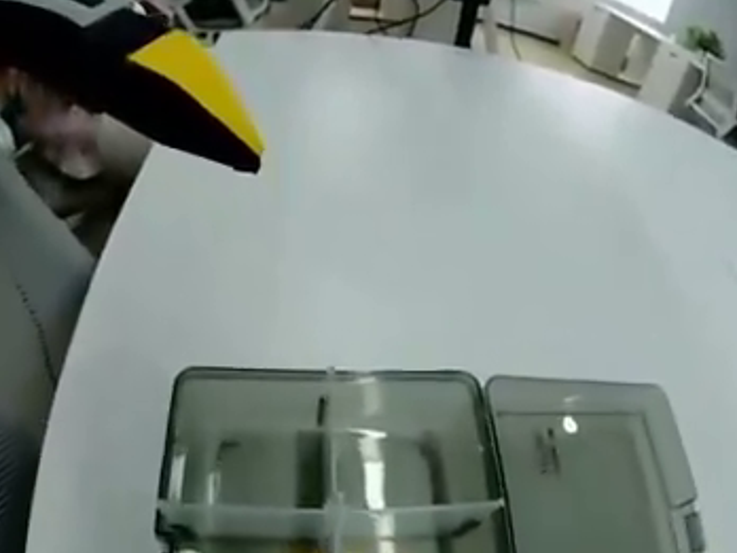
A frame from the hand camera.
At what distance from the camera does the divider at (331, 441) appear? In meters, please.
0.186 meters.
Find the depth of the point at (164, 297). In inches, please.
9.2 inches.
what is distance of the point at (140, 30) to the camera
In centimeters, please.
10.3 centimeters.
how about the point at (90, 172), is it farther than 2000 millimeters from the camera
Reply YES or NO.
NO.
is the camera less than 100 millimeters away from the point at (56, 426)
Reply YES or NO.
NO.
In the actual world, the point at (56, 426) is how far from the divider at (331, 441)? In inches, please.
5.4 inches.
